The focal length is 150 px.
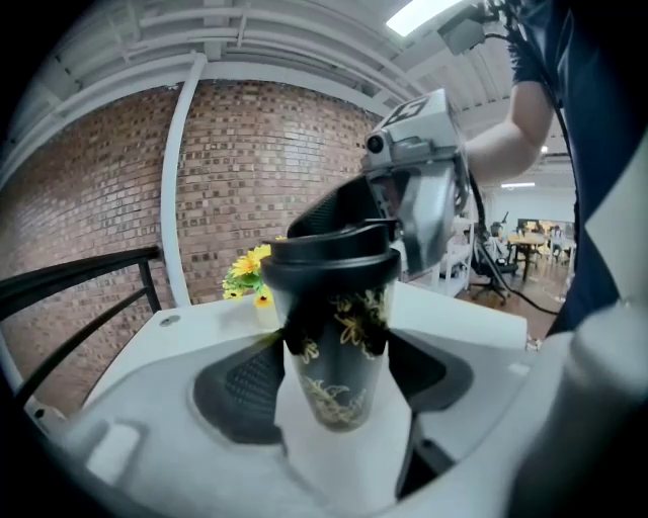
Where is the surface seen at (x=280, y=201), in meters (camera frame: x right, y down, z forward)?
(-0.349, -0.399, 1.067)

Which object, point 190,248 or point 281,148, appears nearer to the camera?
point 190,248

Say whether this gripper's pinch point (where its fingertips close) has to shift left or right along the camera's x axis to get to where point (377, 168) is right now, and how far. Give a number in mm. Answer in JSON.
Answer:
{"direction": "right", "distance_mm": 36}

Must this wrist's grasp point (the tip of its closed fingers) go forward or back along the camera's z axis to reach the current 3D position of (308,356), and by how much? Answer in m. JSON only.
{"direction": "back", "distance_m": 0.036}

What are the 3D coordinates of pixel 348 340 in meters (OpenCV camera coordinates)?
(0.010, 0.040, 0.066)

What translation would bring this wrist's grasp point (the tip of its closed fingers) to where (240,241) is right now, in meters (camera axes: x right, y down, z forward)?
(-0.616, -0.153, 0.860)

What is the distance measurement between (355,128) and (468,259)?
2.119 m

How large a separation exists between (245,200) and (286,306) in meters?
1.117

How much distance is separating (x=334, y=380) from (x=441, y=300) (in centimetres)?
41.6

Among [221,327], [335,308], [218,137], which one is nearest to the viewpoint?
[335,308]

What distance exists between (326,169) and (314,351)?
53.98 inches

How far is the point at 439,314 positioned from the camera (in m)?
0.301

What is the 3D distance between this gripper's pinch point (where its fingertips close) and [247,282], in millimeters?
216

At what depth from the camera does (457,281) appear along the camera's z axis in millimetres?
1610

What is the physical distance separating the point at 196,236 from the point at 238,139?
748mm

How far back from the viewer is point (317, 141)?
1119mm

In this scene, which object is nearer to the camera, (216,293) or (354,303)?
(354,303)

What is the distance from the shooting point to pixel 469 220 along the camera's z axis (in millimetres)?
1401

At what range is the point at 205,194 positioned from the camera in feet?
2.678

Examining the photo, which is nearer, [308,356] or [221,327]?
[308,356]

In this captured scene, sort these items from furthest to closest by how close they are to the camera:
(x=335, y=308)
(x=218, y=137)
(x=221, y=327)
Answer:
1. (x=218, y=137)
2. (x=221, y=327)
3. (x=335, y=308)

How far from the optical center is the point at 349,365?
7.1 cm

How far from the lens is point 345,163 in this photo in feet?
4.167

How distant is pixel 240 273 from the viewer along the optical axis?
0.844ft

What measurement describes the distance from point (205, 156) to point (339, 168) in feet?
3.503

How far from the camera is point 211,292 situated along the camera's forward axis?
0.906 metres

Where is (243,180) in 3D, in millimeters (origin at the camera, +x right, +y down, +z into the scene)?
(-590, -525, 921)
